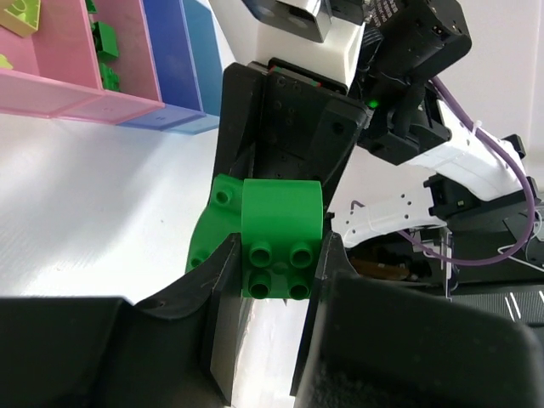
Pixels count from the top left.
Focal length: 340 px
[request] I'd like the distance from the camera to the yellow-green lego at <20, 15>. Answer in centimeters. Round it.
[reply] 28
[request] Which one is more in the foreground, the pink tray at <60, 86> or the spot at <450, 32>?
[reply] spot at <450, 32>
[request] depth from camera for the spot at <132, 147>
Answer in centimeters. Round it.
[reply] 40
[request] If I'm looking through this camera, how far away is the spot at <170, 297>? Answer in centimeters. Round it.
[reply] 8
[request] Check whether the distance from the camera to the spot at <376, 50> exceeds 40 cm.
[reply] no
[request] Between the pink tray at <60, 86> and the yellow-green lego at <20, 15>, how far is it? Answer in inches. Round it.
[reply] 4
